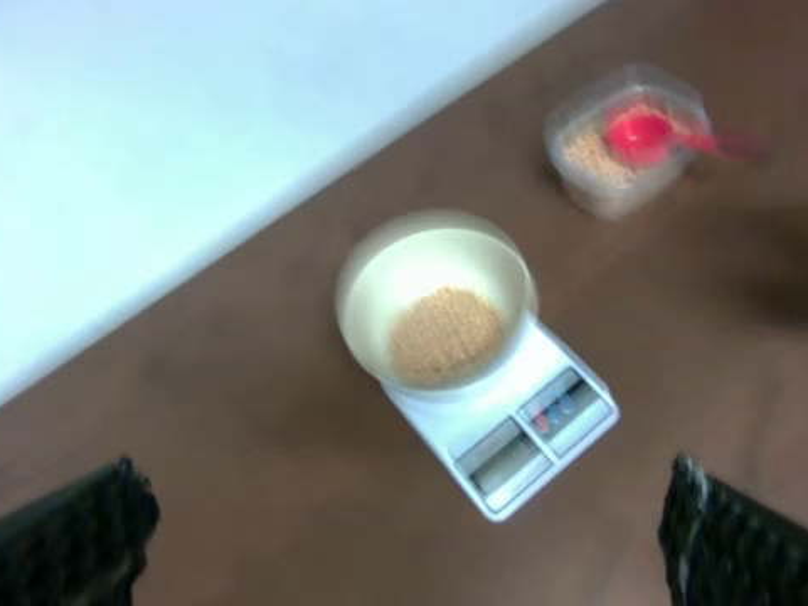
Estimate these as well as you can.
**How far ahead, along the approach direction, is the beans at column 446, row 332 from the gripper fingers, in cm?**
38.8 cm

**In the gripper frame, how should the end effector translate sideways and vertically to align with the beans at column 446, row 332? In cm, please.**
right 3.3 cm, then down 18.4 cm

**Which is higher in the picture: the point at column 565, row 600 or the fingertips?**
the fingertips

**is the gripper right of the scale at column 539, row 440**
nope

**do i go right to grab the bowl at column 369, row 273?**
nope

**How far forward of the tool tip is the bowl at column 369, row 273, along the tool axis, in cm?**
40.2 cm

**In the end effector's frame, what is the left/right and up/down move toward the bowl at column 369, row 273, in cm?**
left 4.0 cm, then down 12.9 cm

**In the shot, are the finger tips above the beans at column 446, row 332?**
nope

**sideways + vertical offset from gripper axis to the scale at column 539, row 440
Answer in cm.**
right 11.3 cm, then down 24.9 cm

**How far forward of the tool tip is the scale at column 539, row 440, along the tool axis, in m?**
0.309 m

